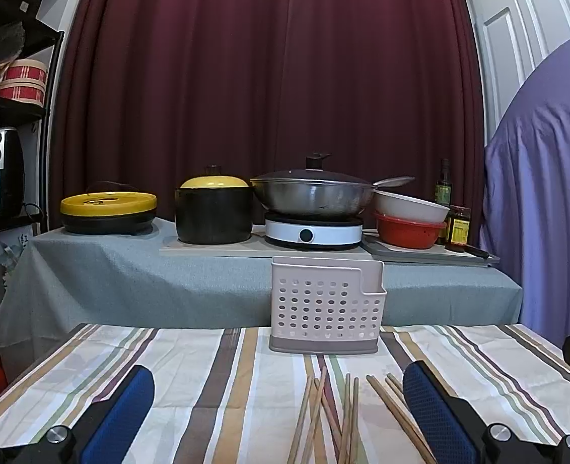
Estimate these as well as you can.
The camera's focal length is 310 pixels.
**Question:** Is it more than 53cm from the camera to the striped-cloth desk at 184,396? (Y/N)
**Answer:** N

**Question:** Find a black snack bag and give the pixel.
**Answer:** no black snack bag in this image

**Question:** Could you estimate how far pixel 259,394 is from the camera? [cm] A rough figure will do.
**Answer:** 36cm

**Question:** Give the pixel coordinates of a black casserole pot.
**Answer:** 214,215

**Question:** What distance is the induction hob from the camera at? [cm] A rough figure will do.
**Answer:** 69cm

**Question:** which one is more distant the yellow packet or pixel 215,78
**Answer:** yellow packet not visible

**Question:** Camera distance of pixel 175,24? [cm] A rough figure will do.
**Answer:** 102cm

